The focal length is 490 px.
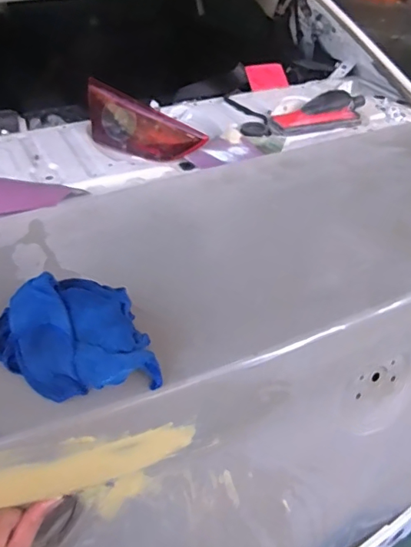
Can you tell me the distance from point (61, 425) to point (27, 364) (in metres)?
0.068

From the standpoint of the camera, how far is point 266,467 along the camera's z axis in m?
0.554

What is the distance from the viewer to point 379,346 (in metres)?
0.565

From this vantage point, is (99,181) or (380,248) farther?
(99,181)

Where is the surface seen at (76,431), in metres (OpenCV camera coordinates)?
(-0.111, 0.136, 0.431)

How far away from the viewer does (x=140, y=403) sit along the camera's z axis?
0.432 metres

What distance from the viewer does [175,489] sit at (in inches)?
20.56

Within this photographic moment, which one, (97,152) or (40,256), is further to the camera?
(97,152)

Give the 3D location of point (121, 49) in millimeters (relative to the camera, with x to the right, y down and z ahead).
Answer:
(-356, -957, 2087)

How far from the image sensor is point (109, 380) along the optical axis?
16.25 inches

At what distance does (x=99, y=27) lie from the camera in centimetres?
199.1

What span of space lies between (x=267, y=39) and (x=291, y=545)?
165.7 centimetres

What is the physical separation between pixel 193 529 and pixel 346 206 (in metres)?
0.448

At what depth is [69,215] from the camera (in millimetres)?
696

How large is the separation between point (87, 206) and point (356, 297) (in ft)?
1.314

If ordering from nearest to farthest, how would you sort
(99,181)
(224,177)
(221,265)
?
(221,265)
(224,177)
(99,181)

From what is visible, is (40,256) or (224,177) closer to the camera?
(40,256)

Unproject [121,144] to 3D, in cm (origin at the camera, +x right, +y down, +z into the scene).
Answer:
(-16.6, -25.7, 97.7)

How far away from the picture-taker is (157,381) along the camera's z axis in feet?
1.424

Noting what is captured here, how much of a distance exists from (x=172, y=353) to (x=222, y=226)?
0.227 metres

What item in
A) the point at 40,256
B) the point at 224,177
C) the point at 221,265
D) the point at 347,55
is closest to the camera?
the point at 221,265

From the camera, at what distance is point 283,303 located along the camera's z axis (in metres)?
0.516

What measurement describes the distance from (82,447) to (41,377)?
7.1 centimetres
